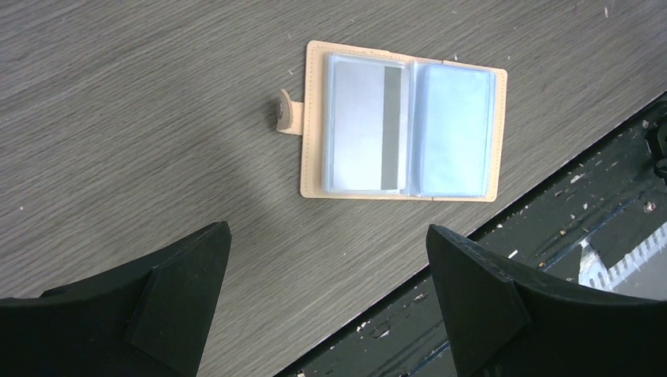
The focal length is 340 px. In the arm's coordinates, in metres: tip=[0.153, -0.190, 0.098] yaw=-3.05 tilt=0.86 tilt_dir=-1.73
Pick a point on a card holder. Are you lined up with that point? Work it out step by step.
Card holder: at (403, 130)
Spot straight below the gripper: (292, 211)
Gap right in the picture ≈ 0.078 m
Gap up in the picture ≈ 0.056 m
Picture right, in the arm's axes = (cos(yaw), sin(yaw)) = (cos(-3.05), sin(-3.05)) = (-0.996, -0.091)
Picture up, in the arm's axes = (-sin(yaw), cos(yaw)) = (0.091, -0.996)
Move = gap right × picture right + gap up × picture up = 0.078 × (-0.996, -0.091) + 0.056 × (0.091, -0.996) = (-0.073, -0.063) m
Goal = tip + move = (0.153, -0.190) + (-0.073, -0.063) = (0.080, -0.253) m
Distance to move = √((-0.073)² + (-0.063)²) = 0.096 m
Lined up (within 0.02 m)? 0.096 ≥ 0.02, so no
